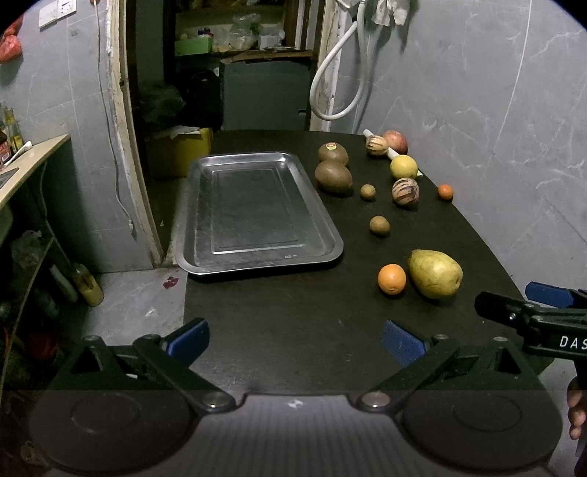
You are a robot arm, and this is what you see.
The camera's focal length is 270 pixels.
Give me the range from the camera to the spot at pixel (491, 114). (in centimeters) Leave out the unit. 35.4
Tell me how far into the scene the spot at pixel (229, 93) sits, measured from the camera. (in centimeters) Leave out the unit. 109.2
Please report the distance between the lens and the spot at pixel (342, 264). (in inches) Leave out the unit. 13.5
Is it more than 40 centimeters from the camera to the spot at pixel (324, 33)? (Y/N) Y
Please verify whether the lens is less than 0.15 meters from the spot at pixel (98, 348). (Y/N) Y
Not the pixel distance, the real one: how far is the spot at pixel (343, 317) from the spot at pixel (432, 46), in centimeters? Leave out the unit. 63.5
